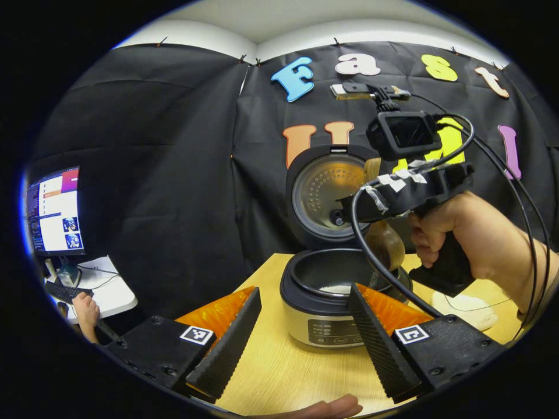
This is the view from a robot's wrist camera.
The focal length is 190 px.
Q1. Is pixel (397,319) farther from the camera than pixel (230,247)?
A1. No

Q2. At which pixel can you see the rice cooker, and how far away, in mm? It may not be in the frame, in which case answer "None".
A2. (322,326), 188 mm

